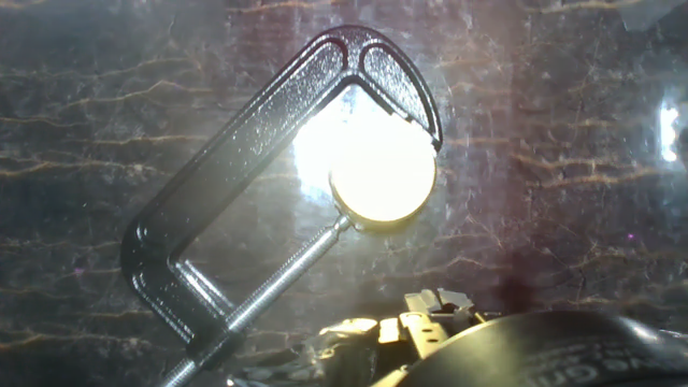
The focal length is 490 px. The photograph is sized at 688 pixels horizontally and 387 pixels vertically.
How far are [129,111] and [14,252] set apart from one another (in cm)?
15.7

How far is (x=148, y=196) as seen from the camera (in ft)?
1.385

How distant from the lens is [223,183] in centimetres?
41.5

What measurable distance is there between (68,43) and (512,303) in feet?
1.461

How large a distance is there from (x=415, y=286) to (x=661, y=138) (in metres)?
0.243

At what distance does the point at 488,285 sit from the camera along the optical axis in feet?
1.352

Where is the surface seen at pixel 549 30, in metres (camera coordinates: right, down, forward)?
(0.170, -0.142, 0.418)

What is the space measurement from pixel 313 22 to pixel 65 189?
0.260m

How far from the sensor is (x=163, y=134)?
0.424 metres

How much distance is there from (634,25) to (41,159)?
0.524 m

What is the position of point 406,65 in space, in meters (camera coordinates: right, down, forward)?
(0.047, -0.110, 0.408)

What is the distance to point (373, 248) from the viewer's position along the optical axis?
0.415 m

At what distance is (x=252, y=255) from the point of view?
418 millimetres

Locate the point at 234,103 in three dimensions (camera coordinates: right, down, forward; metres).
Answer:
(-0.101, -0.081, 0.423)

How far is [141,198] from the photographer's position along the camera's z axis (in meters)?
0.422

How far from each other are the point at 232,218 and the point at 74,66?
194 millimetres

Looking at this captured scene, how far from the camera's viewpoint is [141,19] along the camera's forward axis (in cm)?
42.8

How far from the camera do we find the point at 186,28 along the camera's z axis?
42.7 cm
